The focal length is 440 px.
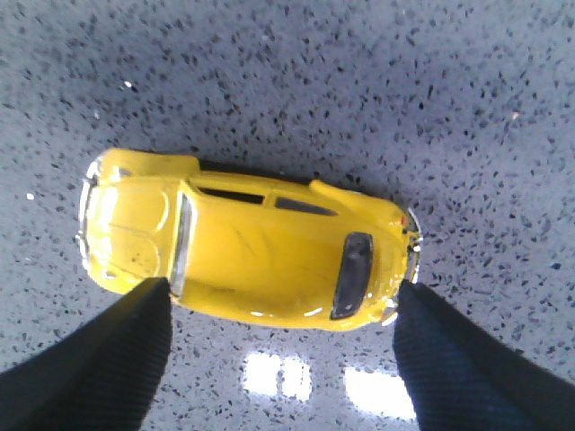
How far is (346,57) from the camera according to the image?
0.151 m

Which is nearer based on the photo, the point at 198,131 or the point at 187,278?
the point at 187,278

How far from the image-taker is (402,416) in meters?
0.170

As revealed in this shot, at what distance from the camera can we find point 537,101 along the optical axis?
15.0 centimetres

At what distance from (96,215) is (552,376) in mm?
127

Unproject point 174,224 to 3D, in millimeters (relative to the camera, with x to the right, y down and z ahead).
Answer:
(-33, 6, 132)

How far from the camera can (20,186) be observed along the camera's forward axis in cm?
16.3

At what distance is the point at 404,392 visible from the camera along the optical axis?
169mm

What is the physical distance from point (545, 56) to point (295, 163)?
90 mm

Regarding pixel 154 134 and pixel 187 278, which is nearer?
pixel 187 278

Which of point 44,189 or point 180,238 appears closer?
point 180,238

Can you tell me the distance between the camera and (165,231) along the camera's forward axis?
5.24 inches

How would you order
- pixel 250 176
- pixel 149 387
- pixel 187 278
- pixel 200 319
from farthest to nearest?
pixel 200 319
pixel 250 176
pixel 187 278
pixel 149 387

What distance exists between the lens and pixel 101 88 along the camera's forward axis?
0.156 m

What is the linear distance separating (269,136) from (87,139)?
65 mm

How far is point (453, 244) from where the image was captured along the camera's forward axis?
0.522 feet

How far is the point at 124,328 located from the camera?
0.289 feet

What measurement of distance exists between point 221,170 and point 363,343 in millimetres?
83

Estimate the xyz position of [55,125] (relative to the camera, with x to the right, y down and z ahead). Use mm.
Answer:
(-82, -28, 159)

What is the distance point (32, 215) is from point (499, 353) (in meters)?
0.158

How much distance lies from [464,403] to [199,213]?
0.260 ft

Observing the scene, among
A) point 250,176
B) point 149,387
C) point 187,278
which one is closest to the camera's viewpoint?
point 149,387

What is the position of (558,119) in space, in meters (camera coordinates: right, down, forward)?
(0.092, -0.029, 0.151)
